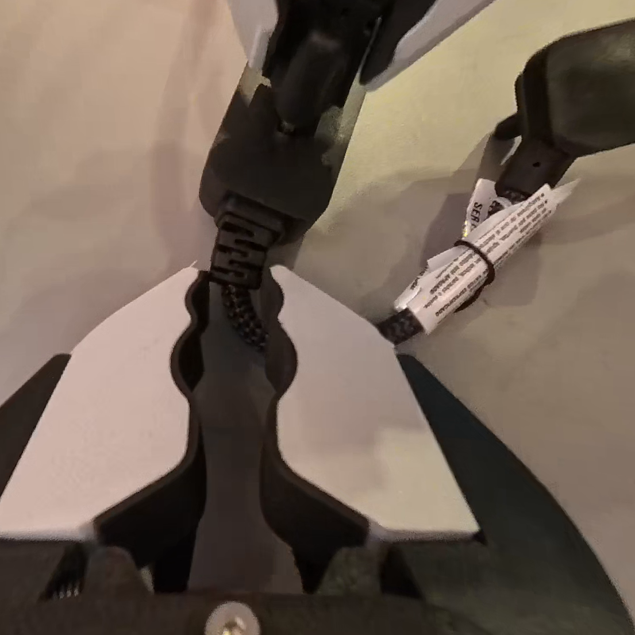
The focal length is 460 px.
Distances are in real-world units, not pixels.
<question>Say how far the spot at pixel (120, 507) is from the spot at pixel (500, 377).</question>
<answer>My estimate is 135 mm.</answer>
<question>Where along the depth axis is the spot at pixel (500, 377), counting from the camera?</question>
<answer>Around 166 mm.</answer>
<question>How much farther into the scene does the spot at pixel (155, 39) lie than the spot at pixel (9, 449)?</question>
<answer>The gap is 98 mm.</answer>
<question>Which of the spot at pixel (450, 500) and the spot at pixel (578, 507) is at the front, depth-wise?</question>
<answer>Looks like the spot at pixel (450, 500).</answer>
